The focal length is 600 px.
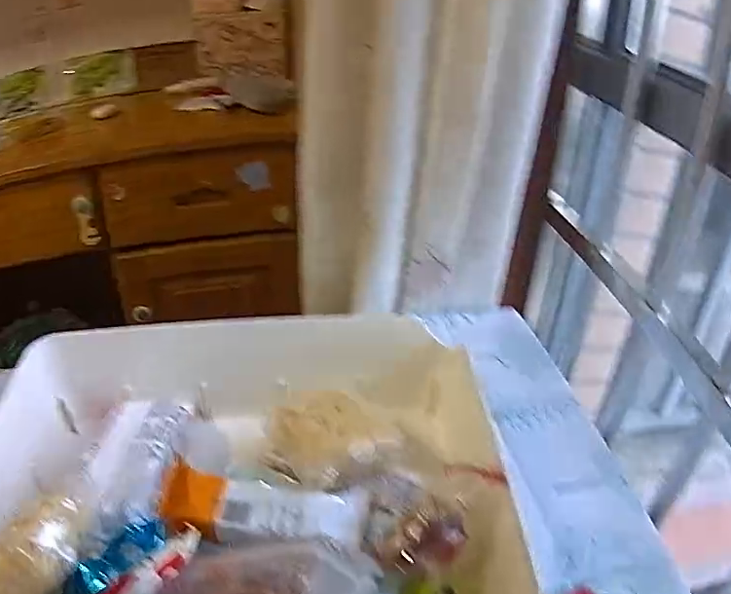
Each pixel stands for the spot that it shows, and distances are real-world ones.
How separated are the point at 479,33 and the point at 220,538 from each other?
0.377m

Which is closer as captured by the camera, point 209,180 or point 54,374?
point 54,374

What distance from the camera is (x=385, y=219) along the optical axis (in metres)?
0.509

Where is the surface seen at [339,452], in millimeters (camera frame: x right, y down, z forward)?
(-15, 89, 333)

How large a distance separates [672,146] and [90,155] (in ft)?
2.644

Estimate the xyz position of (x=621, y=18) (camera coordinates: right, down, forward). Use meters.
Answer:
(0.278, -0.337, 0.584)

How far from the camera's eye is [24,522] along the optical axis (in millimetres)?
233

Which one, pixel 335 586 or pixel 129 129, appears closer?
pixel 335 586

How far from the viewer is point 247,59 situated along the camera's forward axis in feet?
3.924

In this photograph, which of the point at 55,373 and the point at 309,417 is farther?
the point at 55,373

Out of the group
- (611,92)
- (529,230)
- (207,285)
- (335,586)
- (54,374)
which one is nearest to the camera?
(335,586)

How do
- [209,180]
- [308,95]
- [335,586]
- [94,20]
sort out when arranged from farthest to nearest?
1. [94,20]
2. [209,180]
3. [308,95]
4. [335,586]

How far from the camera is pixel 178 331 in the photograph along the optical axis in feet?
1.332

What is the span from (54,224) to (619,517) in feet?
3.018

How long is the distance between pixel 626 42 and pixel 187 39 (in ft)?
3.349

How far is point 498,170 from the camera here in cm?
48.0

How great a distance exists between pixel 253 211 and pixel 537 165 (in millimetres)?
478

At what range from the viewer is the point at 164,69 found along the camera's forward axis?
1297 millimetres

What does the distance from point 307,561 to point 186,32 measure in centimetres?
131.8

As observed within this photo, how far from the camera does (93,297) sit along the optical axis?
1.381 metres

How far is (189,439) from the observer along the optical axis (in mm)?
406

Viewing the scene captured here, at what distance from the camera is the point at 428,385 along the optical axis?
444 millimetres

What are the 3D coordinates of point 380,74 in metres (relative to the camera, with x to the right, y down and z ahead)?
(0.010, -0.173, 0.436)
